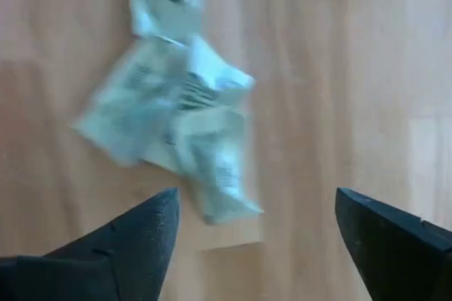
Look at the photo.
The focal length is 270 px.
To center on the packet at (125, 119), the arm must translate left.
